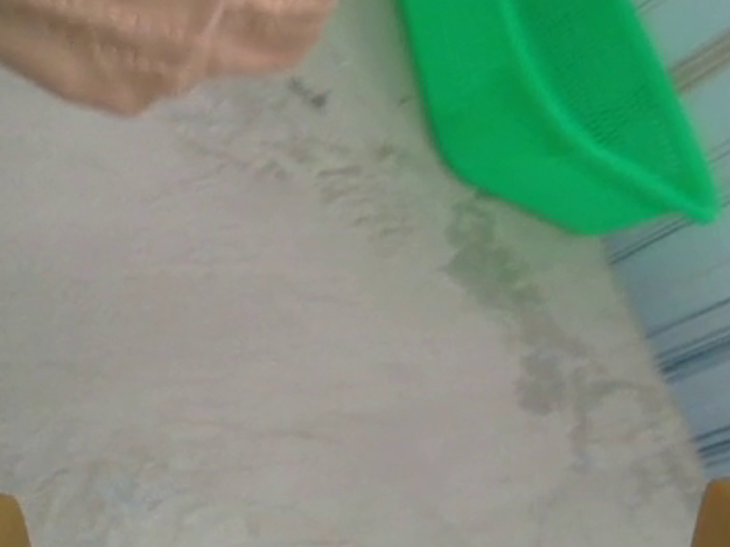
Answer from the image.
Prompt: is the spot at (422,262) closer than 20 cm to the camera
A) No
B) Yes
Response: A

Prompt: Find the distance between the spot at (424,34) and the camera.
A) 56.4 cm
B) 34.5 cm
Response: A

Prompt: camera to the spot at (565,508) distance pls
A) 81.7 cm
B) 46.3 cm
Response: B

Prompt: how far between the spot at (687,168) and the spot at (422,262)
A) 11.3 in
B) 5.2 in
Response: A

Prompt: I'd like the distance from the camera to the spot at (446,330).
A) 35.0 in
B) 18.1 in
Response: B

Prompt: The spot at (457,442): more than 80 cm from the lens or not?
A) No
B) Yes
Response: A

